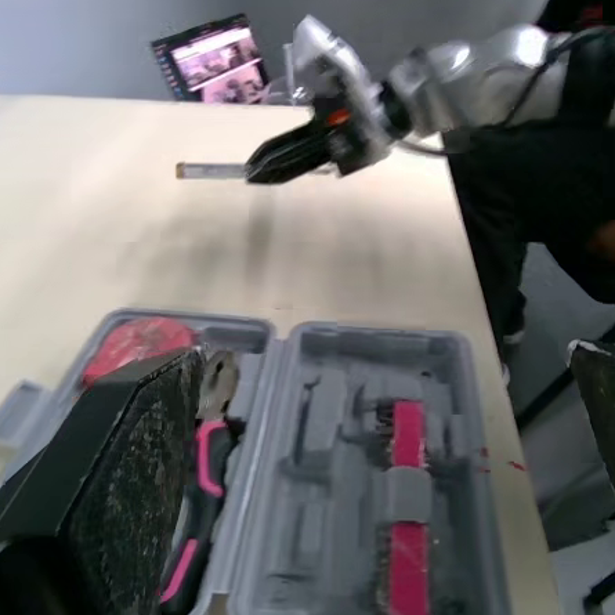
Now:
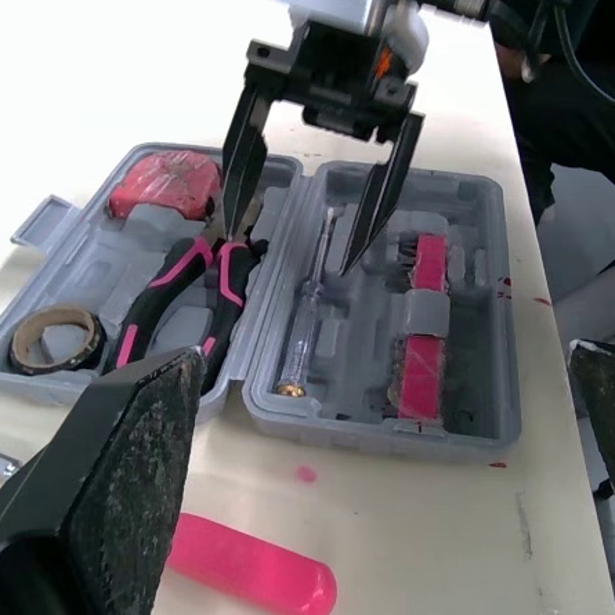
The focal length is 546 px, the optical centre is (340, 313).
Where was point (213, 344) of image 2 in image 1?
[195, 547]
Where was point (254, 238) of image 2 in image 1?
[232, 415]
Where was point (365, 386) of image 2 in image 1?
[352, 580]
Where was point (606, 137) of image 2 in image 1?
[560, 239]
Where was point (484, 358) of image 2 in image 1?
[469, 541]
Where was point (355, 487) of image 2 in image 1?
out of view
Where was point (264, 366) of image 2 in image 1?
[248, 575]
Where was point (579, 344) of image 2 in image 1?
on the gripper
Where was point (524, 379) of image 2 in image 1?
[511, 563]
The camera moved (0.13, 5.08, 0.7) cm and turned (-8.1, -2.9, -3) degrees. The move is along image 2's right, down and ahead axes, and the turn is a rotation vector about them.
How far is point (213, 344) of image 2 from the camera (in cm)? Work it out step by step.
In image 1: (195, 547)
Lens distortion: small
Corrected for the turn = (195, 547) rotated by (8.1, 2.9, 3) degrees = (221, 452)
Parallax in y = 452 − 344 = 108 px
Pixels from centre = 452 − 313 = 139 px
Depth = (focal length × move down − pixels from centre × move ahead) / parallax = (546 × 5.08 − 139 × 0.7) / 108 = (2773.68 − 97.3) / 108 = 2676.38 / 108 = 24.8 cm
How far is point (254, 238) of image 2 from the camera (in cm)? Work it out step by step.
In image 1: (232, 415)
Lens distortion: small
Corrected for the turn = (232, 415) rotated by (8.1, 2.9, 3) degrees = (259, 331)
Parallax in y = 331 − 238 = 93 px
Pixels from centre = 331 − 313 = 18 px
Depth = (focal length × move down − pixels from centre × move ahead) / parallax = (546 × 5.08 − 18 × 0.7) / 93 = (2773.68 − 12.6) / 93 = 2761.08 / 93 = 29.7 cm
